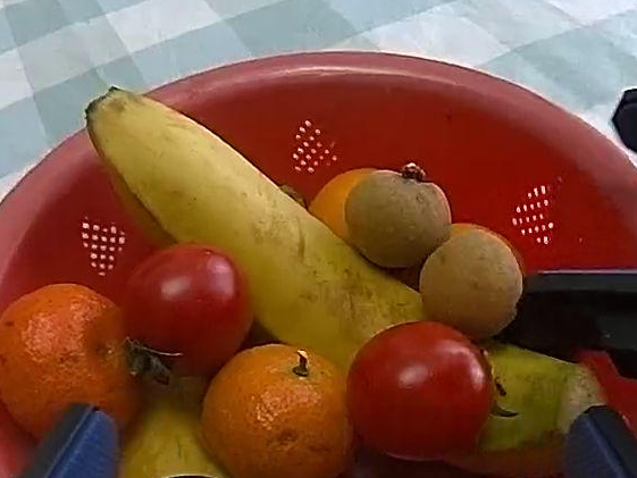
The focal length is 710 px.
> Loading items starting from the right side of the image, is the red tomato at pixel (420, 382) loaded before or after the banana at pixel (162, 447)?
before
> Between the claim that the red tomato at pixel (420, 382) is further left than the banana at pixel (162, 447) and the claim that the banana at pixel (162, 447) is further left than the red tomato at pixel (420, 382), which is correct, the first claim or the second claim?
the second claim
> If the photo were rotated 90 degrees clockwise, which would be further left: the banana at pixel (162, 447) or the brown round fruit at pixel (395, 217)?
the banana
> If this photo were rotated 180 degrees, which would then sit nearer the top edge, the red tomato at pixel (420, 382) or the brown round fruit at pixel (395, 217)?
the red tomato
